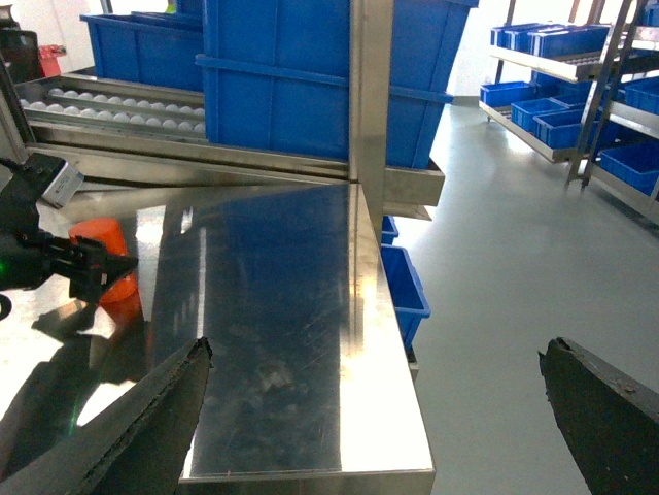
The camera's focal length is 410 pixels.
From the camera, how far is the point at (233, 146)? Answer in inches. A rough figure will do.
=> 31 in
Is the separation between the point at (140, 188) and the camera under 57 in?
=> Yes
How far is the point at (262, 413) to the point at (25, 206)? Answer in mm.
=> 273 mm
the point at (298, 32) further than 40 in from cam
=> No
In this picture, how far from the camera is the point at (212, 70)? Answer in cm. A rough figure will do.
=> 75 cm
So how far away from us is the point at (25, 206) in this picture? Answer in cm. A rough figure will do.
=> 36 cm
